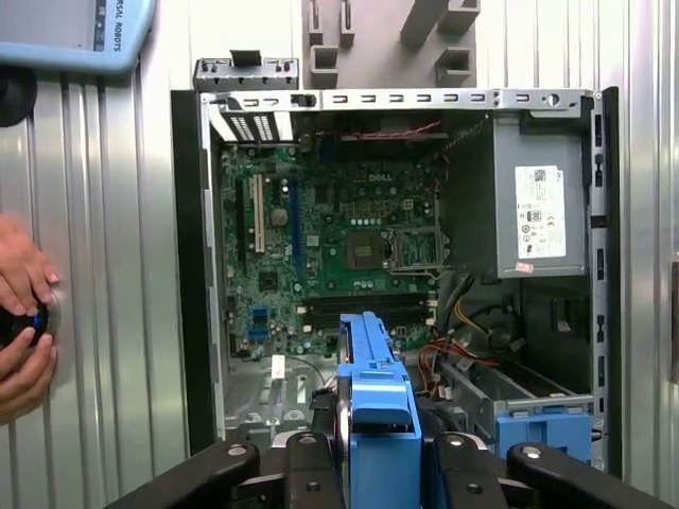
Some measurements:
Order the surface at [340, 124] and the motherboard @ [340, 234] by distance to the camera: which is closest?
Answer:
the surface at [340, 124]
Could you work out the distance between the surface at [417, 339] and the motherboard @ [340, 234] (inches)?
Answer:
6.0 inches
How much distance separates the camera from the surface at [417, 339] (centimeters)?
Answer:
49.0 centimeters
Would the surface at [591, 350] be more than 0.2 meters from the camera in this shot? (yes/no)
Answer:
yes
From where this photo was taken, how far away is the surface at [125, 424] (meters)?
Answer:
0.485 meters
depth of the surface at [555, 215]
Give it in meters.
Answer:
0.354 meters
